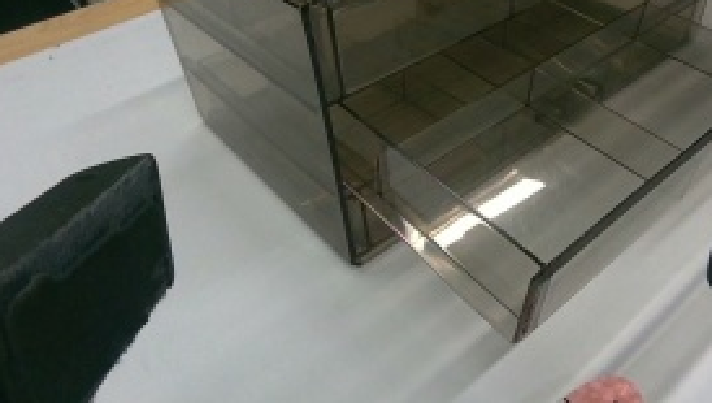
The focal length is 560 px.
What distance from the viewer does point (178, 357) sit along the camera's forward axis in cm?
19.2

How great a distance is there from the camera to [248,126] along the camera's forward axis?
228 millimetres

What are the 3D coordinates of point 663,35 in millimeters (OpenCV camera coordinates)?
(155, -84, 270)

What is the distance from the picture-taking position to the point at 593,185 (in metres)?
0.226

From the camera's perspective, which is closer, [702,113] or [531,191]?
[531,191]

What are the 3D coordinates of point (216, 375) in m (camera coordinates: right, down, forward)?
(-0.044, 0.056, 0.185)

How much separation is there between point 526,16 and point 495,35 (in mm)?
16

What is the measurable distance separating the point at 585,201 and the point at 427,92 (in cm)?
8.5

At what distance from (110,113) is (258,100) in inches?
5.66

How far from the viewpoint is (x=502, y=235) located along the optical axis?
13.4cm

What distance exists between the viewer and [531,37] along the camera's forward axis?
0.205 meters

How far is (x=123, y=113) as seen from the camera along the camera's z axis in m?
0.307

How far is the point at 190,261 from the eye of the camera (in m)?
0.223

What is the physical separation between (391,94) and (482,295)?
68mm

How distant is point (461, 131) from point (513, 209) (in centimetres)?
4.0

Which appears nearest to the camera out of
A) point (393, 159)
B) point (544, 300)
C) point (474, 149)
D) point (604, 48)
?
point (544, 300)

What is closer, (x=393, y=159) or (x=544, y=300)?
(x=544, y=300)

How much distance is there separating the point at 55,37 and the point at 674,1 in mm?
403

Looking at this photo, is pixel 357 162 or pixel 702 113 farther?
pixel 702 113

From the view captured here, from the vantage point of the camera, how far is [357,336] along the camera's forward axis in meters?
0.189

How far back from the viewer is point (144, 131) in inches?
11.52

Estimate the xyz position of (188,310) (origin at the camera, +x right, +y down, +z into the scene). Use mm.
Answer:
(-59, 39, 205)

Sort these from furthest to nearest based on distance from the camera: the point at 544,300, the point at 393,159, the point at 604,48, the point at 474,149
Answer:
the point at 604,48, the point at 474,149, the point at 393,159, the point at 544,300
